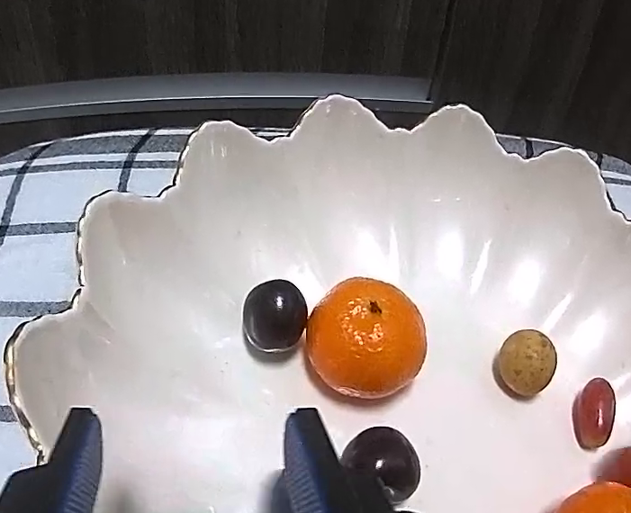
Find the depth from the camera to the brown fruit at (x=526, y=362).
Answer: roughly 215 mm
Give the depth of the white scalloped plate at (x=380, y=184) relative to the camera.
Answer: roughly 257 mm
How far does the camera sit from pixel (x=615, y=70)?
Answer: roughly 548 mm
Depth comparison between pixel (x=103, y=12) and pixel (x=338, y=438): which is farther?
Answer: pixel (x=103, y=12)
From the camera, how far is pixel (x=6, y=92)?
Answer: roughly 448 mm
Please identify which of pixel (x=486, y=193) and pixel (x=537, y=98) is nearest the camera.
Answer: pixel (x=486, y=193)
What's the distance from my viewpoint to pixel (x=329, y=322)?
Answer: roughly 200 mm
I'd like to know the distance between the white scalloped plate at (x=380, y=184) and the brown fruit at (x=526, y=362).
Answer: roughly 103 mm
